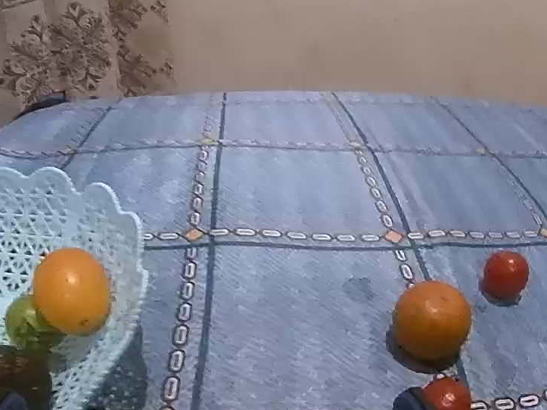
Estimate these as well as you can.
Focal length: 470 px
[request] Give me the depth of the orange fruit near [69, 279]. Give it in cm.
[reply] About 19.8 centimeters.
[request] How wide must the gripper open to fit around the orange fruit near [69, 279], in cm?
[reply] About 3.5 centimeters.
